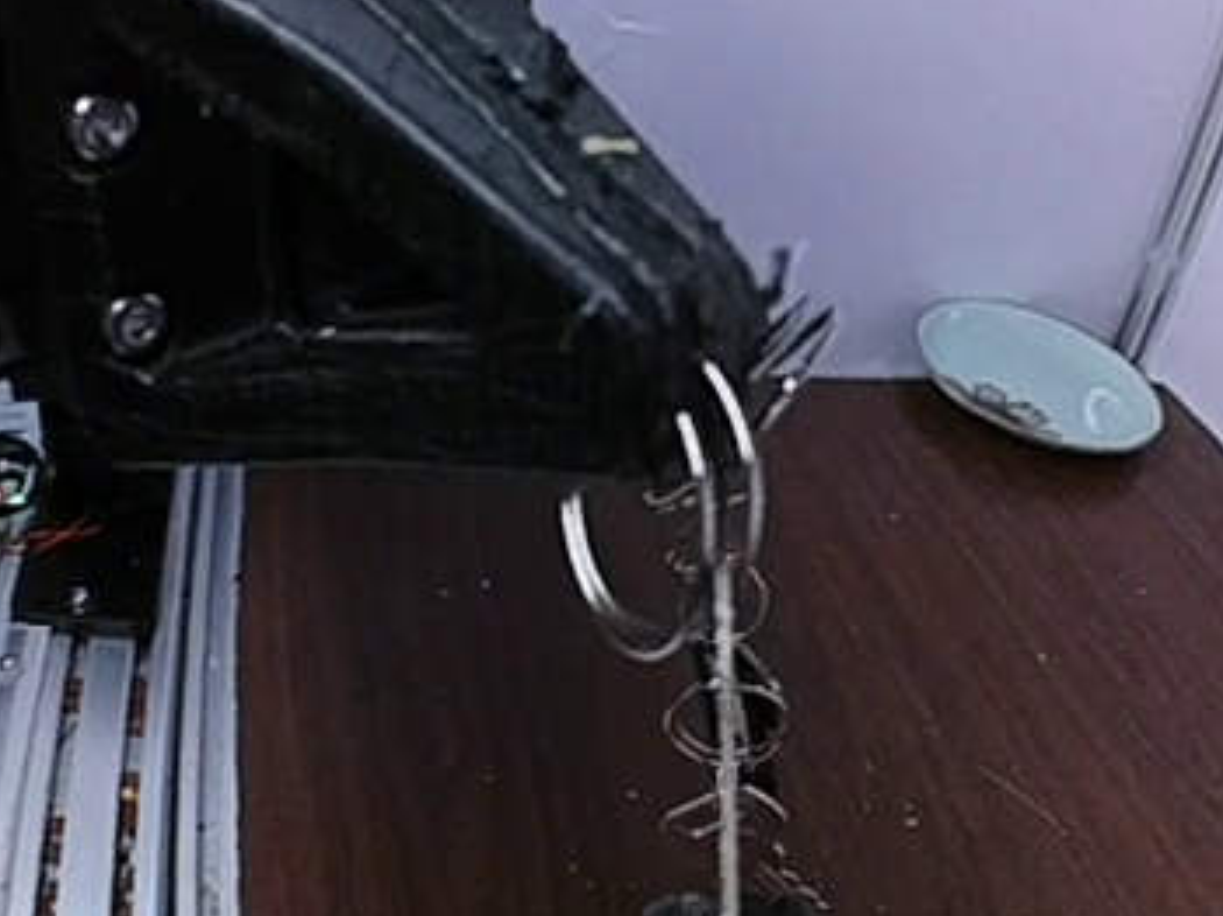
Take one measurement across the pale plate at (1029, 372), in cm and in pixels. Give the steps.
Physical size: about 19.6 cm
Edges: (919, 323), (1157, 432)
Apparent size = sqrt((1157 - 919)^2 + (432 - 323)^2) = 262 px
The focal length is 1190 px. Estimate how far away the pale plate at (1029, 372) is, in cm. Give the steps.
Depth = focal length * physical size / apparent size = 1190 * 19.6 / 262 = 89.0 cm
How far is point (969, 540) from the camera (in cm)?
68.9
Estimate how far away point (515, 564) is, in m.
0.585
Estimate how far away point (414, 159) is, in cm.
7.9
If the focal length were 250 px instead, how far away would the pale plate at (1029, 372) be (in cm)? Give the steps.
Depth = focal length * physical size / apparent size = 250 * 19.6 / 262 = 18.7 cm
